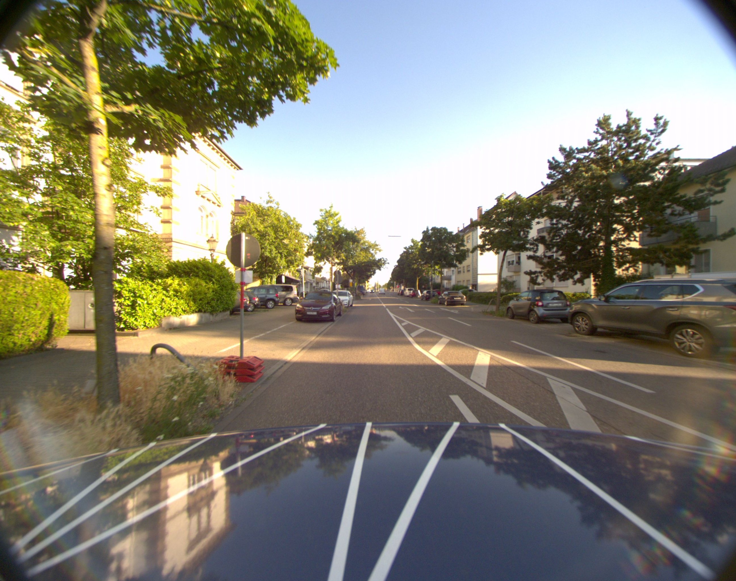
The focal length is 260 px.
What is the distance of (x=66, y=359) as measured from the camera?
582 centimetres

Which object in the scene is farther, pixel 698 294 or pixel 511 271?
pixel 511 271

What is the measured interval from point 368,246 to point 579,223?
101 feet

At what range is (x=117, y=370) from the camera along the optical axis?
516 cm

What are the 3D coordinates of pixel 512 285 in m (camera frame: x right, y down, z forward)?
(19.05, -1.07, 34.55)

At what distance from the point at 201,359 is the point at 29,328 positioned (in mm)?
2949

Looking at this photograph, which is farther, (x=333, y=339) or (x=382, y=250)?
(x=382, y=250)

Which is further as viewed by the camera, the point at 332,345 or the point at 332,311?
the point at 332,311

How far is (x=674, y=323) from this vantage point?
6084 mm

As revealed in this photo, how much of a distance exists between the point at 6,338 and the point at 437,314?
15.5m

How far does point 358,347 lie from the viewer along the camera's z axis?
7.40 metres

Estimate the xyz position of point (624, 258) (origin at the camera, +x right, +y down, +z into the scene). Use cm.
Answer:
(1356, -188, 1372)

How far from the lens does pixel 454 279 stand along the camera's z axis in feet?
187

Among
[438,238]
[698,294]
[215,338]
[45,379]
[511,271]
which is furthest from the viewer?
[511,271]

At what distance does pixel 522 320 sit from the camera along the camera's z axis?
43.5ft

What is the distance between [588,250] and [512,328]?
29.4ft

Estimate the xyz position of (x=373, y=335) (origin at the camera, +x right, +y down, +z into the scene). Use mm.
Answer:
(152, 1487, 9137)

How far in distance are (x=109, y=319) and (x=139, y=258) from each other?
1973mm

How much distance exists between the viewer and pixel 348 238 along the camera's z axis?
715 inches

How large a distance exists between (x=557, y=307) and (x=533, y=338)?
3.92 m

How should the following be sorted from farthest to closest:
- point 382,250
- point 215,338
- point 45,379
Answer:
point 382,250 → point 215,338 → point 45,379

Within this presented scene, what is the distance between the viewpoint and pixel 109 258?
8.59 m

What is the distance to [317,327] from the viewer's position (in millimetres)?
11185
